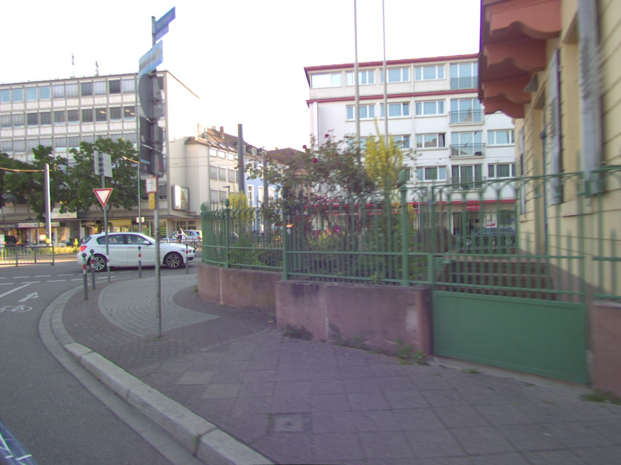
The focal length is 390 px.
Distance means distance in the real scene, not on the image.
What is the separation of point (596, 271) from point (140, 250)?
14.1 metres

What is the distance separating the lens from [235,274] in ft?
21.5

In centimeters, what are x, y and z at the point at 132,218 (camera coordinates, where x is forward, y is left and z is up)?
(4310, 2007, 153)

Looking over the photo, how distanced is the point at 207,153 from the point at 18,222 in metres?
23.3

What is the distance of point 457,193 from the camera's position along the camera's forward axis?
12.6 feet

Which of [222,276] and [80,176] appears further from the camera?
[80,176]

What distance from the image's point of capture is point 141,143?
479 cm

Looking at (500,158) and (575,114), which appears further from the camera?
(575,114)

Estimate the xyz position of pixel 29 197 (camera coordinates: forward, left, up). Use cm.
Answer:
(4006, 2965, 363)

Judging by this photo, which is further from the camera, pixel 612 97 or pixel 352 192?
pixel 352 192

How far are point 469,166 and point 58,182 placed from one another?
45.2 m

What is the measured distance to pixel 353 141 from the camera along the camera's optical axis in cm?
514

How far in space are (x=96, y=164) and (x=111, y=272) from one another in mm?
31611

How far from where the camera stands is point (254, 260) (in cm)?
745

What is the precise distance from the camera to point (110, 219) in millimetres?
43240

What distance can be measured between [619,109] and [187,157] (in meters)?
49.5

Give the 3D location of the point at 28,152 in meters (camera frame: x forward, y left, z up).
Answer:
(46.22, 34.33, 9.47)

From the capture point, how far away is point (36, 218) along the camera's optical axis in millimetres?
40607

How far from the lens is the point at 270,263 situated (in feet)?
24.8

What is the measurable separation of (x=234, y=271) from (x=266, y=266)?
0.69 meters

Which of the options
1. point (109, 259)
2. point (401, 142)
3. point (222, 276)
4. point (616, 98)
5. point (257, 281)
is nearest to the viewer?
point (616, 98)

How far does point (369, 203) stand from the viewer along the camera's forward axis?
16.2 feet

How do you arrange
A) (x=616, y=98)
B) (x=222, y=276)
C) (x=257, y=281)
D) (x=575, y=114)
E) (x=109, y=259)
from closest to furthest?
(x=616, y=98), (x=575, y=114), (x=257, y=281), (x=222, y=276), (x=109, y=259)
